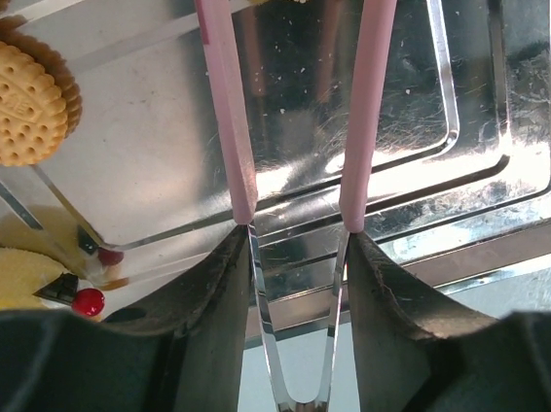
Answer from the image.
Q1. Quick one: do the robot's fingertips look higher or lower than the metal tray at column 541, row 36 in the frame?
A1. In the frame, the robot's fingertips appear lower than the metal tray at column 541, row 36.

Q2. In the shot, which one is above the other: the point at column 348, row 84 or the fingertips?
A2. In the shot, the point at column 348, row 84 is above the fingertips.

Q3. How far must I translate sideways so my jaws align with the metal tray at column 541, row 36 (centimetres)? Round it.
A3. The lateral move that lines the hand up with the metal tray is 9cm right.

